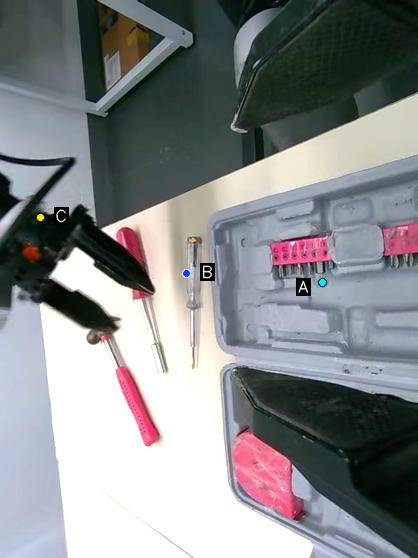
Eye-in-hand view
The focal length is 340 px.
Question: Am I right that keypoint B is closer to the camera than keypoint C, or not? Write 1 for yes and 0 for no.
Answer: 0

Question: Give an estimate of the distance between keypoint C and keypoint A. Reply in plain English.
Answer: I'd say 200 mm.

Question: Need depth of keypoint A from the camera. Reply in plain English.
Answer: Keypoint A sits about 236 mm away.

